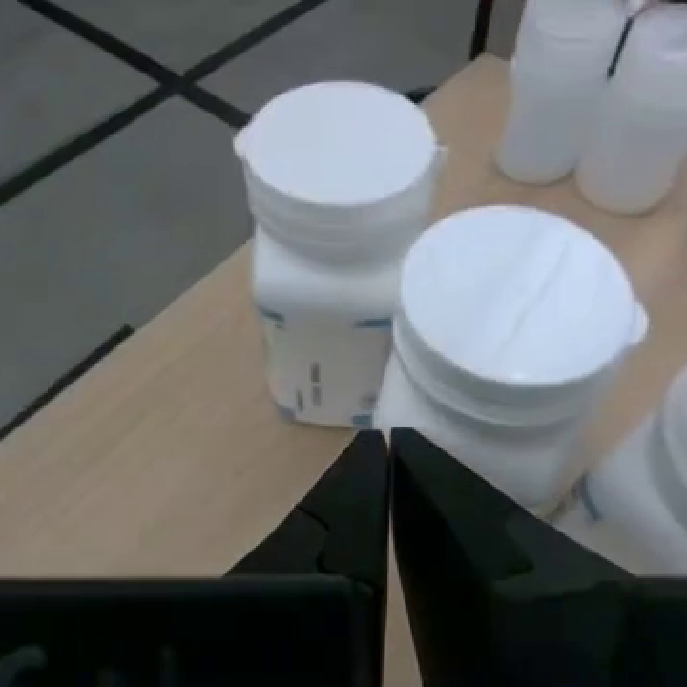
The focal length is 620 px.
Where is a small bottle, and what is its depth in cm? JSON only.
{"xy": [571, 29], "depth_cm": 19.2}
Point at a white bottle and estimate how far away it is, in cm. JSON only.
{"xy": [686, 39], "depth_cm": 18.5}
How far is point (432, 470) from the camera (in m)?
0.087
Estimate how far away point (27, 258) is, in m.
1.438
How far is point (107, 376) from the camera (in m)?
0.191
